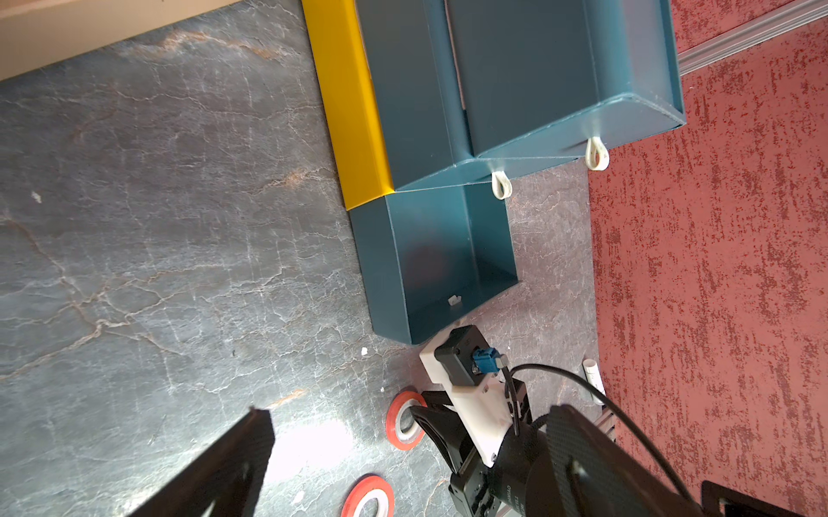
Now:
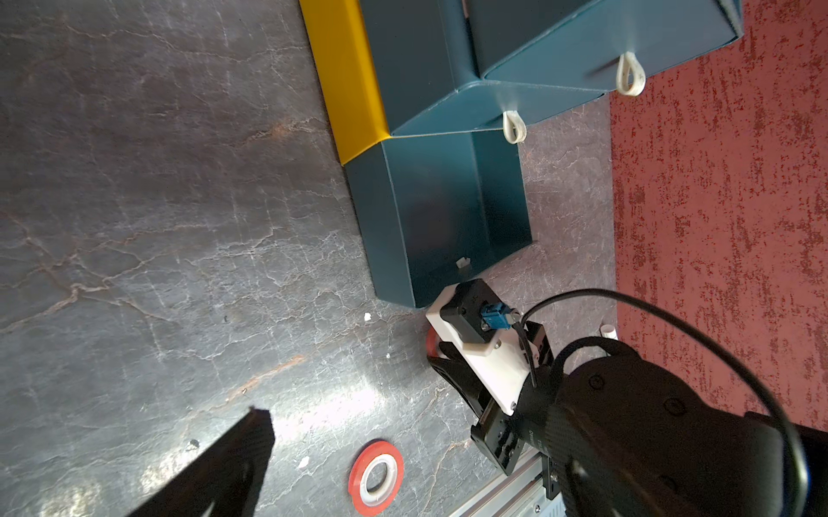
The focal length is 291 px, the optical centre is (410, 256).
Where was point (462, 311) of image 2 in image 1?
[456, 351]
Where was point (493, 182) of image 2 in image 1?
[482, 228]
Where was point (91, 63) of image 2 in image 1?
[134, 122]
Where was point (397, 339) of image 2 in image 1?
[391, 373]
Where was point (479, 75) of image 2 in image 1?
[474, 155]
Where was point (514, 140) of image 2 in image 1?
[501, 196]
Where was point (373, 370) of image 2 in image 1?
[368, 403]
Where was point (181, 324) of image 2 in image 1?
[193, 358]
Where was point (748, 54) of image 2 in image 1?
[703, 118]
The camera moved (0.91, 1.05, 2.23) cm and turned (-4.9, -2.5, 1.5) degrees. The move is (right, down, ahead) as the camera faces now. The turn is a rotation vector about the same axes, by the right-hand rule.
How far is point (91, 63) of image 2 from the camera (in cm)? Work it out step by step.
Match in image 1: (134, 122)
Lens distortion: small, but non-square pixels can throw off triangulation
Estimated depth ≈ 16.5 cm
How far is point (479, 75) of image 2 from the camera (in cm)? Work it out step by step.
Match in image 1: (474, 155)
Lens distortion: small, but non-square pixels can throw off triangulation
Estimated depth ≈ 13.7 cm
